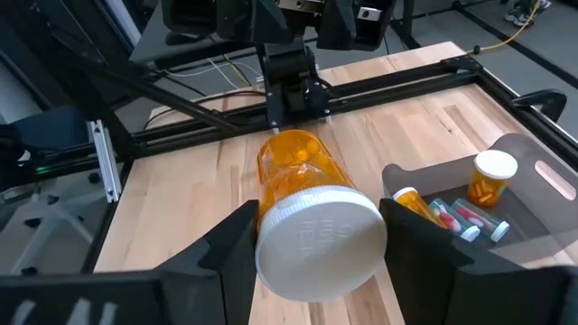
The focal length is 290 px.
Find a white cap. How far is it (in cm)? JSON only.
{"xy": [320, 253], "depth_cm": 9.4}
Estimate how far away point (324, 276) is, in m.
0.10
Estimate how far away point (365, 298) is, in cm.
34.9
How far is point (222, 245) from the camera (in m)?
0.07
